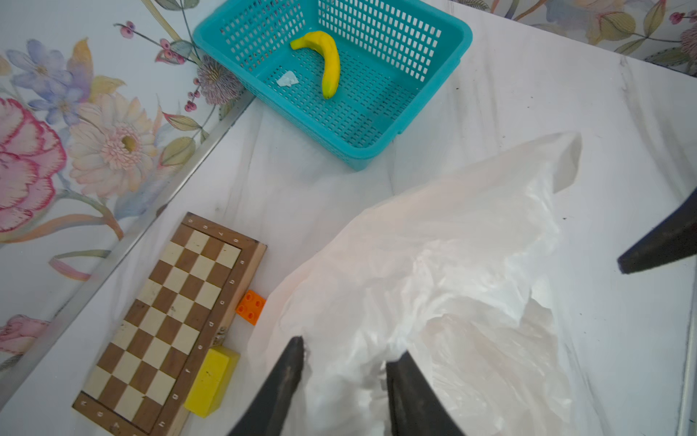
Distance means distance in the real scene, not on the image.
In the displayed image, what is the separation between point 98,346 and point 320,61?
1.795 ft

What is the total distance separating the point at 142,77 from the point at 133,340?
0.327 metres

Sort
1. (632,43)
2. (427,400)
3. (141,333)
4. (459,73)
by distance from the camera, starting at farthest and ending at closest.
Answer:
1. (632,43)
2. (459,73)
3. (141,333)
4. (427,400)

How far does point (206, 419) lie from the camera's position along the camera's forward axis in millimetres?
296

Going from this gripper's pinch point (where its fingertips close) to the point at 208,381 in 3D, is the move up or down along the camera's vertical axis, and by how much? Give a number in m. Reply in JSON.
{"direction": "down", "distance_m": 0.133}

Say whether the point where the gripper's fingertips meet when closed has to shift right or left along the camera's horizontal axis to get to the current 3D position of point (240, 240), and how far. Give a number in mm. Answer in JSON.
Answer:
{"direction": "left", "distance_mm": 143}

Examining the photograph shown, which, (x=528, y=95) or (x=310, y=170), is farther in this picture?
(x=528, y=95)

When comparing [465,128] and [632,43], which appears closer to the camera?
[465,128]

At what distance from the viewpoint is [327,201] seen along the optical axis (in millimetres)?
384

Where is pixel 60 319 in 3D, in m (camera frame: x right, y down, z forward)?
(-0.421, 0.150, 0.361)

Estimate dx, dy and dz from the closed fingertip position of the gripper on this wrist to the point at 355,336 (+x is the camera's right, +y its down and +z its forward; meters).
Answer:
(0.004, -0.012, -0.012)

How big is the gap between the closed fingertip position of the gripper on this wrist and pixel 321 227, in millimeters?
280

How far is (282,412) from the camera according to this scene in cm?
6.4

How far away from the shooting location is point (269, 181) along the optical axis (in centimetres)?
40.1

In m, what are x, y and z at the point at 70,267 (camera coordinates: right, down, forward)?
(-0.403, 0.077, 0.357)

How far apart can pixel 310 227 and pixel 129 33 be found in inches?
12.94

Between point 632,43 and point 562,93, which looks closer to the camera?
point 562,93

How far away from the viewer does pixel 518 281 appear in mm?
110

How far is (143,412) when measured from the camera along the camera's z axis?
0.276m

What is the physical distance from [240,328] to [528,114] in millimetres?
553

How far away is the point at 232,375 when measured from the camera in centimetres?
30.9

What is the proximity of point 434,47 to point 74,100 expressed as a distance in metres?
0.489

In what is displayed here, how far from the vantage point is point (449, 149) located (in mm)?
403

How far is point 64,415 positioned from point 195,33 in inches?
20.08

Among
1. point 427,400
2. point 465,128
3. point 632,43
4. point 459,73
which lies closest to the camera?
point 427,400

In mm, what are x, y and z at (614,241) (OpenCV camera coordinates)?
(377, 39, 341)

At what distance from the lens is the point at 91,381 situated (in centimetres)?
28.9
